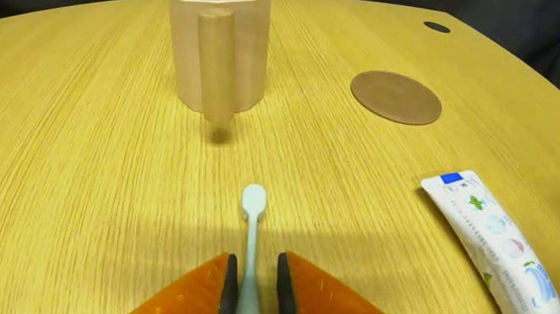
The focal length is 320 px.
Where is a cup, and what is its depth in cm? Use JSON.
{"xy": [218, 8], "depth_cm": 17.5}
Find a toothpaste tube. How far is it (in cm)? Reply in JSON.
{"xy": [508, 265], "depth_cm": 12.0}
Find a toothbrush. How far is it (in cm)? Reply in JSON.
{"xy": [249, 305], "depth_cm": 11.4}
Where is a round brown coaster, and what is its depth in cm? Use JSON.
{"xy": [390, 92], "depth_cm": 27.9}
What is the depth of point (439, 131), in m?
0.239
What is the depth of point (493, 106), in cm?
27.9
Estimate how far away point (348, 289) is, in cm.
10.5
